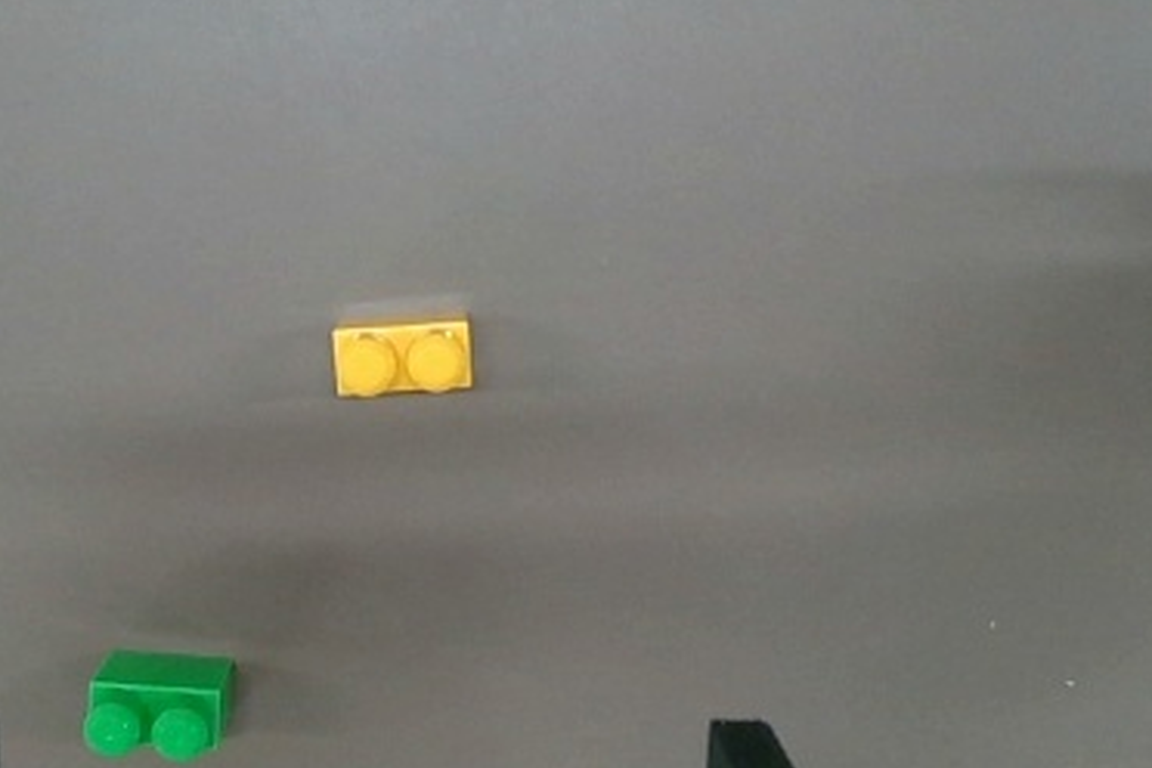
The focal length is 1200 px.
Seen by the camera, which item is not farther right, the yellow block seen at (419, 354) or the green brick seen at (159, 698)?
The green brick

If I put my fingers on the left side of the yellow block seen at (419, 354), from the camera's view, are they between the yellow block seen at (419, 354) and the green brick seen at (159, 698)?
Yes

